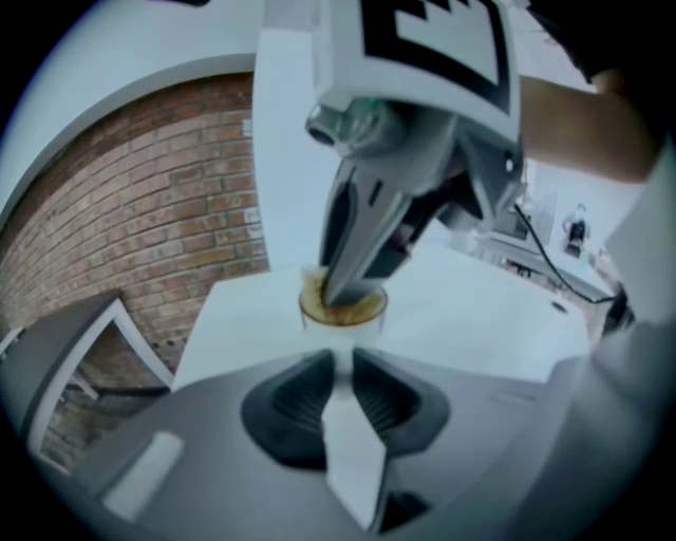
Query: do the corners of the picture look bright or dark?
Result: the corners look dark, almost black.
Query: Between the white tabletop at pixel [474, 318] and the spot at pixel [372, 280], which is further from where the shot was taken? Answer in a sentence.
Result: From the camera's viewpoint, the farther of the spot at pixel [372, 280] and the white tabletop at pixel [474, 318] is the white tabletop at pixel [474, 318].
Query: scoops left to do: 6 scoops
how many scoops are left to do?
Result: there are 6 scoops left to do.
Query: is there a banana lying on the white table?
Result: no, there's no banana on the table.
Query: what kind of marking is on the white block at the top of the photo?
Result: it has a blocky black and white marker pattern, like a printed tag.
